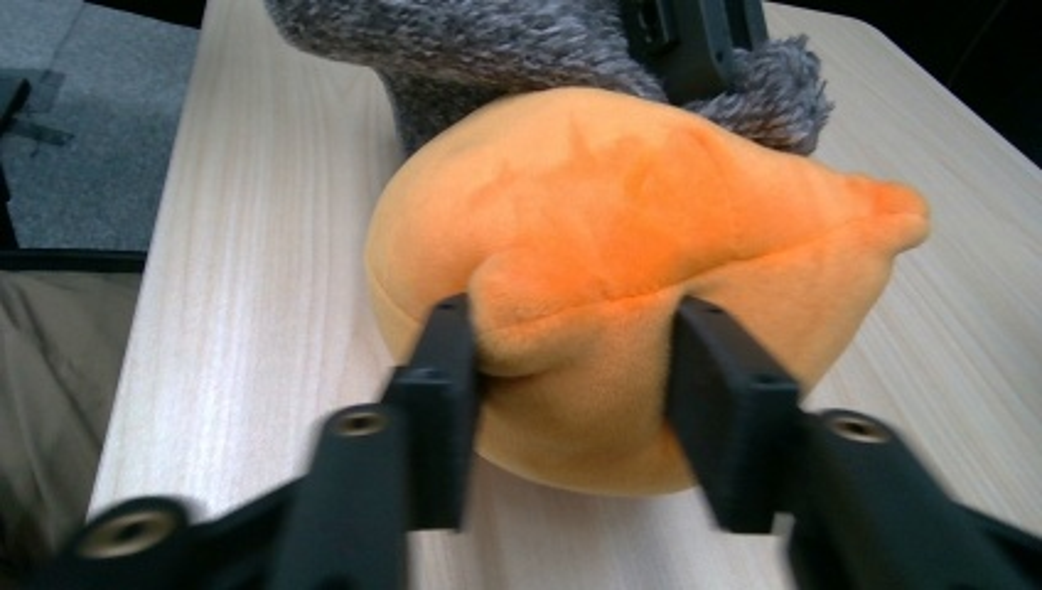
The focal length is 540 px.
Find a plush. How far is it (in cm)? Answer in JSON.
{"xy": [615, 210], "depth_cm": 9.2}
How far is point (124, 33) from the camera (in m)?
1.277
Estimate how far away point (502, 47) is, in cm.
13.5
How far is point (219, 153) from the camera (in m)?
0.224
